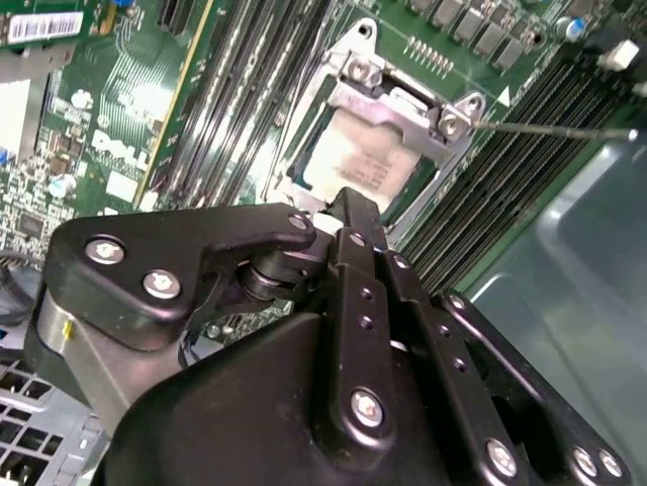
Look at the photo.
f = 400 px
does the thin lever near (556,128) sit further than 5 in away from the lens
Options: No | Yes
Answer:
Yes
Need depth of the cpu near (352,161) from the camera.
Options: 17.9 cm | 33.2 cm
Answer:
17.9 cm
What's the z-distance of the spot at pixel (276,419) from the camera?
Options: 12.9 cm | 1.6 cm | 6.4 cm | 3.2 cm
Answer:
6.4 cm
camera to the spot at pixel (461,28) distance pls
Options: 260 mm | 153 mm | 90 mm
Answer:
153 mm
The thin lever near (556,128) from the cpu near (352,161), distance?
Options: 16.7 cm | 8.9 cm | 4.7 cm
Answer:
8.9 cm
